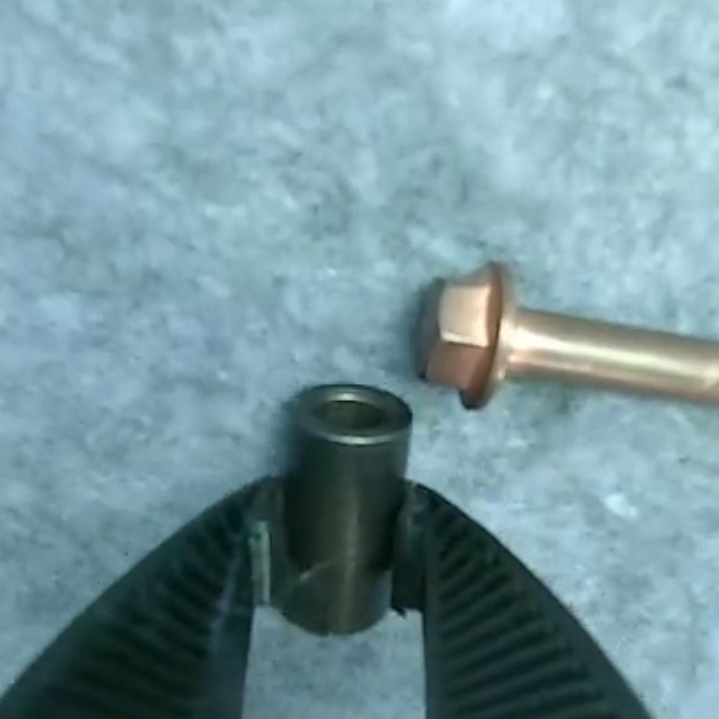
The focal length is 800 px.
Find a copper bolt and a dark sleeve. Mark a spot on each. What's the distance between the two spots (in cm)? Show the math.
Copper bolt: at (641, 362), depth ~ 11.0 cm
Dark sleeve: at (347, 483), depth ~ 10.7 cm
Gap across the image ~ 4.3 cm
Depth gap = 11.0 - 10.7 = 0.3 cm
Straight-line distance = sqrt(gap across the image**2 + depth gap**2) = sqrt(4.3**2 + 0.3**2) = 4.3 cm
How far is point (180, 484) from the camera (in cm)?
13.1
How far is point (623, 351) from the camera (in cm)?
11.0
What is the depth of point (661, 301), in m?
0.12
